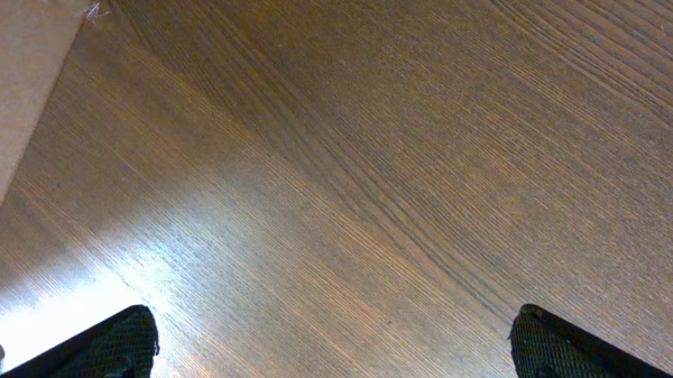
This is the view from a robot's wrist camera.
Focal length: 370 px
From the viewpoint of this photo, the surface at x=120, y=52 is 12.6 inches away.
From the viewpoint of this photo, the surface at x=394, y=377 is 11.4 inches away.
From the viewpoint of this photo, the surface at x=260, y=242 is 12.0 inches away.
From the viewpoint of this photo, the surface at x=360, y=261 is 11.2 inches away.
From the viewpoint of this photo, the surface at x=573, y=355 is 2.8 inches away.
